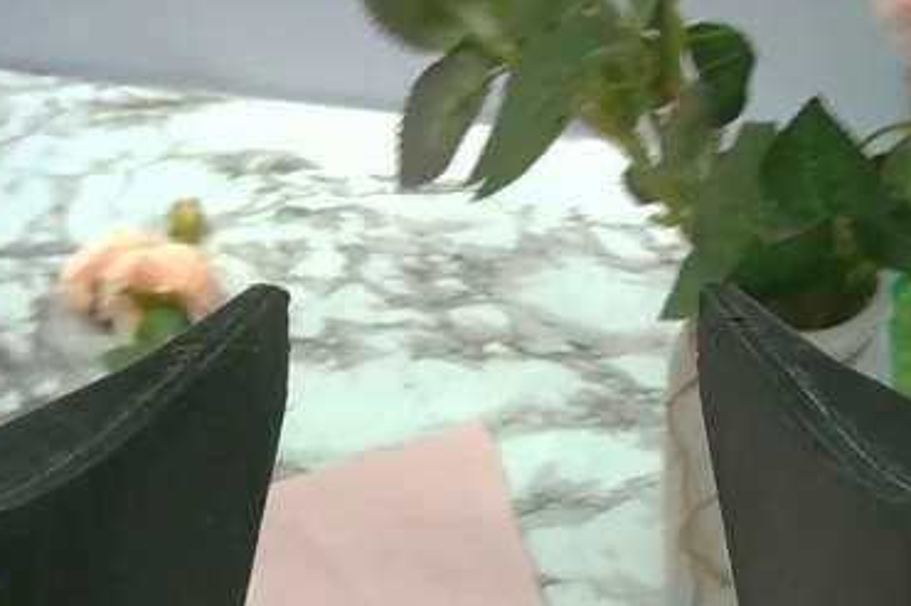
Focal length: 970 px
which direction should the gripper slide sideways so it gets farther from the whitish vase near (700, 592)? Left
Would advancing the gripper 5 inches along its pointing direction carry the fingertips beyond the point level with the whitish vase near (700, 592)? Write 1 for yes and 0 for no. 1
